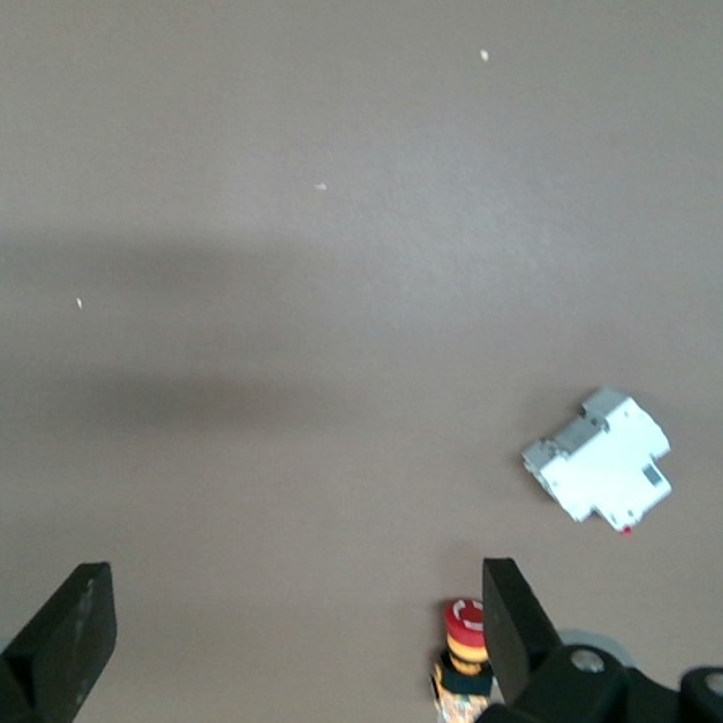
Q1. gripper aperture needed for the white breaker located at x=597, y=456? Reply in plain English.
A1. The span of the white breaker located at x=597, y=456 from edge to edge is 7.8 centimetres.

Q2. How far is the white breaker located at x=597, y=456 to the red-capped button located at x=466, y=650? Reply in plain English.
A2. As the crow flies, the white breaker located at x=597, y=456 to the red-capped button located at x=466, y=650 is 15.3 centimetres.

